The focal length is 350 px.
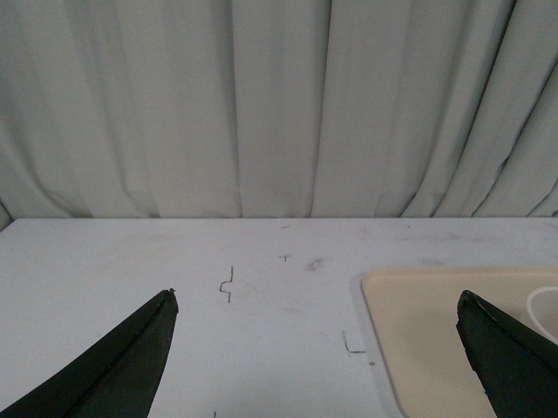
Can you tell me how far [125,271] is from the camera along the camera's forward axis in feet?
1.616

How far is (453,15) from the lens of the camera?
0.421 metres

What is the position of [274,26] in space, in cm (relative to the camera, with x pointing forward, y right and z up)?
(41.7, -0.5, 22.6)

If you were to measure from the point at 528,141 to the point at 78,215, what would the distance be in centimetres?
74.2

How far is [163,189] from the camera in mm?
561

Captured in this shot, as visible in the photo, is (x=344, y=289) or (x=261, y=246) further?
(x=261, y=246)

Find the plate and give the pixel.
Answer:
(418, 340)

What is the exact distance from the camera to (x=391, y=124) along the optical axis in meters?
0.495

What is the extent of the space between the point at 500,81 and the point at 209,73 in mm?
388

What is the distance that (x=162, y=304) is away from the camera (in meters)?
0.090

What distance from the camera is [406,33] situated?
1.403 feet

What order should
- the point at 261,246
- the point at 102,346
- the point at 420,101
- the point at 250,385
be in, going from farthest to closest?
the point at 261,246
the point at 420,101
the point at 250,385
the point at 102,346

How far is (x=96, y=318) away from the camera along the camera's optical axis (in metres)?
0.418

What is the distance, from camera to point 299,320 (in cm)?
41.8

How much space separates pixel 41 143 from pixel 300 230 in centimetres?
42.0

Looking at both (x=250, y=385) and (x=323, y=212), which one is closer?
(x=250, y=385)

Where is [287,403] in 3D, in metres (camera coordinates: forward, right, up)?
(0.329, 0.008, -0.180)

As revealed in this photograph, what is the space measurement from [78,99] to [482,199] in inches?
25.33
